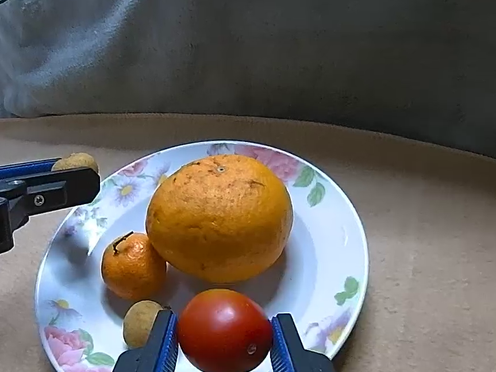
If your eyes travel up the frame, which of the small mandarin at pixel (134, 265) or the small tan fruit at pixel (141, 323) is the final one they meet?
the small mandarin
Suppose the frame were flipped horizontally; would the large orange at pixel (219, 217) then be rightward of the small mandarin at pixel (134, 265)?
no
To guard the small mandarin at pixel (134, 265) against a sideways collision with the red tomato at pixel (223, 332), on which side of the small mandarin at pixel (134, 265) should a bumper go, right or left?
right
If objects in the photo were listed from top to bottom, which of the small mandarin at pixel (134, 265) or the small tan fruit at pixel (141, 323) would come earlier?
the small mandarin
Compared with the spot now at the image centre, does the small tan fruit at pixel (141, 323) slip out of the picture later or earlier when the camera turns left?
later
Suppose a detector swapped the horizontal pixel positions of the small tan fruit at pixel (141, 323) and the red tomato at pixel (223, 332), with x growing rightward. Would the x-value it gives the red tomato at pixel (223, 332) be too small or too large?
too small
